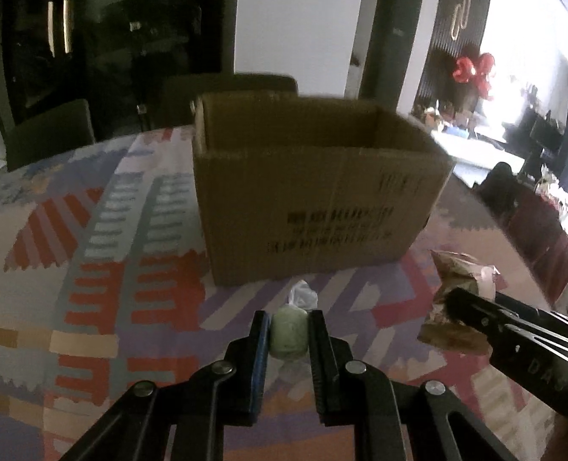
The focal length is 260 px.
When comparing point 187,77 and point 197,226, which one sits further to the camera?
point 187,77

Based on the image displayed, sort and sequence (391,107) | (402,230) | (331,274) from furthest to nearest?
(391,107) > (331,274) > (402,230)

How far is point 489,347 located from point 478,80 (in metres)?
2.786

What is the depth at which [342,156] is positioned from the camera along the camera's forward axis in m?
0.176

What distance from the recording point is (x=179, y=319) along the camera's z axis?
229 mm

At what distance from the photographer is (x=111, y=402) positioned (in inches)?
6.16

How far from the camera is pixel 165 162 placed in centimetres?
43.6

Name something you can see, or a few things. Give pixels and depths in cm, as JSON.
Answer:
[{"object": "patterned tablecloth", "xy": [121, 270], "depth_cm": 26.1}, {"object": "tan packet", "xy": [457, 278], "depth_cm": 14.6}, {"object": "small pale green candy", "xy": [288, 338], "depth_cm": 11.1}, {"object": "open cardboard box", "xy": [312, 206], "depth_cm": 20.6}]

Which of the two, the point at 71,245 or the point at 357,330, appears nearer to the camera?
the point at 357,330

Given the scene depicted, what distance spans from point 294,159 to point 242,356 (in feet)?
0.425

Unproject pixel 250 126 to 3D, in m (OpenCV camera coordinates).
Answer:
(-0.039, -0.122, 0.287)

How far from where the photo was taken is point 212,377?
6.6 centimetres

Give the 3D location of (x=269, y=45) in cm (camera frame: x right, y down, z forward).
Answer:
(-7.5, -90.8, 104.3)

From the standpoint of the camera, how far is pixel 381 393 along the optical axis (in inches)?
2.27

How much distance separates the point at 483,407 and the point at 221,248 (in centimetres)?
32.0

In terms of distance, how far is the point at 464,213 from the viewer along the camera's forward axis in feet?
1.347

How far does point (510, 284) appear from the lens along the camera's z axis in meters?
0.294

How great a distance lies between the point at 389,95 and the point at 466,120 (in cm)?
97.1
